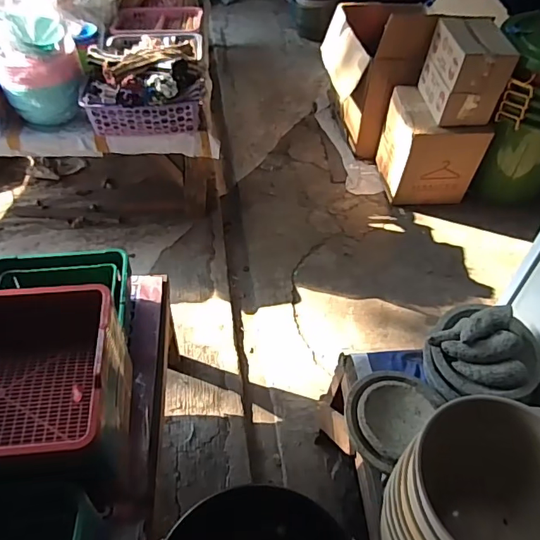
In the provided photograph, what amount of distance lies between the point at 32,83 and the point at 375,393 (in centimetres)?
151.2

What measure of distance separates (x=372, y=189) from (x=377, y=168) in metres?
0.138

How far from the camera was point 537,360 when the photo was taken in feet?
3.382

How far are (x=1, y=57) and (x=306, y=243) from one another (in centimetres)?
129.7

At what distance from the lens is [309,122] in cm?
257.2

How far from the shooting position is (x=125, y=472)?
0.889 meters

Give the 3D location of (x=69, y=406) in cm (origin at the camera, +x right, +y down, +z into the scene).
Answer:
(-34.1, 23.3, 81.5)

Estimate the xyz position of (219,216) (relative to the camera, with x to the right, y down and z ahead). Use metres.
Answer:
(-0.225, -0.239, 2.143)

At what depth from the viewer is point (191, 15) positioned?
2.259 metres

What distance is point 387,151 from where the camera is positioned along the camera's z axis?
217.4cm

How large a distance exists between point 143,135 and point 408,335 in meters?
1.211

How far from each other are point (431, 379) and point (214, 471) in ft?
2.347

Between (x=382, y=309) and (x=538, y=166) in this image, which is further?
(x=538, y=166)

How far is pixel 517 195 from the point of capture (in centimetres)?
212.7

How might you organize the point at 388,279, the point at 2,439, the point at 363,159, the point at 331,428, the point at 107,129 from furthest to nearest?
the point at 363,159, the point at 388,279, the point at 107,129, the point at 331,428, the point at 2,439

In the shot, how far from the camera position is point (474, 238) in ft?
6.645

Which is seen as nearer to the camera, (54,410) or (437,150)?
(54,410)

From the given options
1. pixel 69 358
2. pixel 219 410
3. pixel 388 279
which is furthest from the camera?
pixel 388 279

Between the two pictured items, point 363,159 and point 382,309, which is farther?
point 363,159

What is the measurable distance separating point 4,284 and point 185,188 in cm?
96.4

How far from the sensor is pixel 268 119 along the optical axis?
263.1cm

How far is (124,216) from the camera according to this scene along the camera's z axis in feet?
6.841

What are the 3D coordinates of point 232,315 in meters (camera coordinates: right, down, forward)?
(-0.143, 0.171, 1.812)
